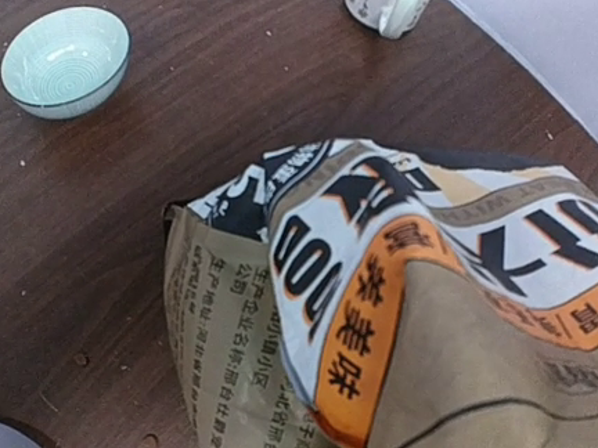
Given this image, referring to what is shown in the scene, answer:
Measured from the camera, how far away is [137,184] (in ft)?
1.20

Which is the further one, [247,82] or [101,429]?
[247,82]

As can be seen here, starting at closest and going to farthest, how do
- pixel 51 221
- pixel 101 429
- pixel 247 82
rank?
pixel 101 429 < pixel 51 221 < pixel 247 82

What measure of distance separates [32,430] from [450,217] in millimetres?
310

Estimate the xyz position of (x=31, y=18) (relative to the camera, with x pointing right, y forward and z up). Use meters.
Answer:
(-0.287, 0.414, 0.222)

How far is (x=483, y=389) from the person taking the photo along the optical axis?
68 millimetres

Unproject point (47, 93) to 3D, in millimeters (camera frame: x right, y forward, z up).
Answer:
(-215, 352, 114)

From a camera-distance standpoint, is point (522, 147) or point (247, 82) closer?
point (247, 82)

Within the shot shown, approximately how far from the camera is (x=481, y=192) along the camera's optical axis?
0.602 ft

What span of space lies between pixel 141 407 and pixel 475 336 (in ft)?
0.94

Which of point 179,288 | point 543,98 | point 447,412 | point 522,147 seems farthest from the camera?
point 543,98

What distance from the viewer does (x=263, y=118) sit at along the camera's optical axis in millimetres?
411

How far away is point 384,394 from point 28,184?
36.4 centimetres

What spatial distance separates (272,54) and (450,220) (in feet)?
1.08

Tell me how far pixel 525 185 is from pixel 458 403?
5.43 inches

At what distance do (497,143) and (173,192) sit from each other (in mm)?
327

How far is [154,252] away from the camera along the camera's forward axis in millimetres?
346

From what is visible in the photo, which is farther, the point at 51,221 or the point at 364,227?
the point at 51,221

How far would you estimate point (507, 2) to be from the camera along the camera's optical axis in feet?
1.75

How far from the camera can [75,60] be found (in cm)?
36.6

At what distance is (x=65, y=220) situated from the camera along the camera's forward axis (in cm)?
34.2

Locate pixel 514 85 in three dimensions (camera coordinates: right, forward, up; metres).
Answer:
(0.252, 0.502, 0.173)

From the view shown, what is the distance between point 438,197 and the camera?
0.618ft
